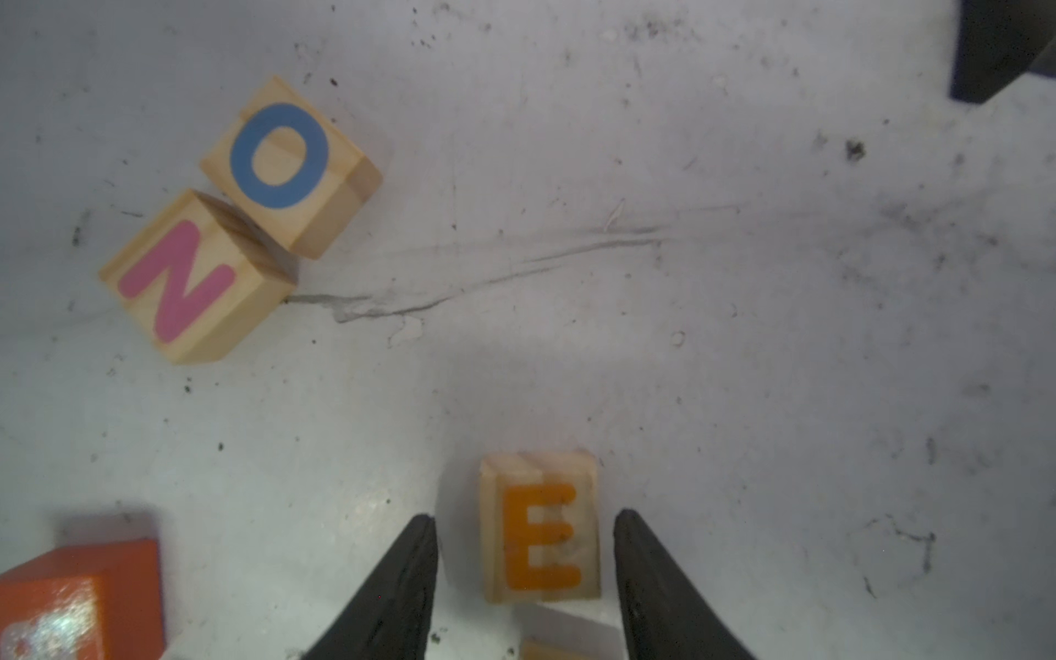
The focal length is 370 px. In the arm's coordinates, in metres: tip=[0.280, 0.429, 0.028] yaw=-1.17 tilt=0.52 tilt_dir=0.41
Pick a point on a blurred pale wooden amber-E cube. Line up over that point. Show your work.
Blurred pale wooden amber-E cube: pixel (540, 529)
Spot straight below the gripper: (524, 535)
Error right in the picture ≈ 0.004 m
Error up in the picture ≈ 0.004 m
Picture right, in the arm's axes = (cos(yaw), sin(yaw)) = (cos(-1.17), sin(-1.17)) = (0.390, -0.921)
Picture up, in the arm's axes = (-sin(yaw), cos(yaw)) = (0.921, 0.390)
Move = error right × picture right + error up × picture up = 0.004 × (0.390, -0.921) + 0.004 × (0.921, 0.390) = (0.005, -0.002) m
New position = tip + move = (0.280, 0.429) + (0.005, -0.002) = (0.285, 0.427) m
Length of the move = √(0.005² + (-0.002)²) = 0.005 m
Already lined up (within 0.02 m)? 0.005 < 0.02, so yes
